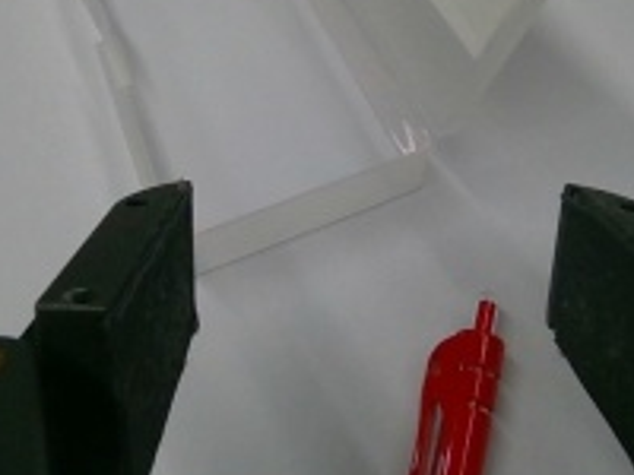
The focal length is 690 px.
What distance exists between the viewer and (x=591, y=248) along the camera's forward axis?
3.59 inches

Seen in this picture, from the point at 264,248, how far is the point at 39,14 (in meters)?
0.125

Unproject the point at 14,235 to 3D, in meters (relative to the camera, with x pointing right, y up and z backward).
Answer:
(-0.084, 0.001, -0.190)

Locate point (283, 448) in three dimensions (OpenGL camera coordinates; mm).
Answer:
(-8, -47, -159)

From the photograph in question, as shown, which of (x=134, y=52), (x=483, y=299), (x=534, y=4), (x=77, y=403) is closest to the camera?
(x=77, y=403)

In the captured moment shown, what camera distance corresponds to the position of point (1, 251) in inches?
7.40

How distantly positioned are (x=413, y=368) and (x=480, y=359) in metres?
0.017

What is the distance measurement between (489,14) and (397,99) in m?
0.051

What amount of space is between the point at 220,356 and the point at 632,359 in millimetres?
107

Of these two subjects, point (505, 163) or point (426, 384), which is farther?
point (505, 163)

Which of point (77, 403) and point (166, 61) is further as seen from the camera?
point (166, 61)

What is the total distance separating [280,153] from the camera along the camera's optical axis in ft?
0.642

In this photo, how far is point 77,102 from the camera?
21.0 centimetres

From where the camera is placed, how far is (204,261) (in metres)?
0.176

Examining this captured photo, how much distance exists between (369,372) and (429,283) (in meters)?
0.027

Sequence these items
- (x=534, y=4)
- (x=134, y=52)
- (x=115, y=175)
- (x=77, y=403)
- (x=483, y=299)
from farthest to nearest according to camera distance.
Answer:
(x=134, y=52)
(x=115, y=175)
(x=483, y=299)
(x=534, y=4)
(x=77, y=403)

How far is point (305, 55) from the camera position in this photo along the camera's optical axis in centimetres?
21.3

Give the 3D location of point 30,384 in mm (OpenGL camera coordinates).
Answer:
(-27, -14, -65)

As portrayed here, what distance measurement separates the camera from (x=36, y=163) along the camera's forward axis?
0.659 feet

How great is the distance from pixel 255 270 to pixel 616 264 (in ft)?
0.355

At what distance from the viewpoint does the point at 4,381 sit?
0.065 metres

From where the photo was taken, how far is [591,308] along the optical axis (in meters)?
0.092
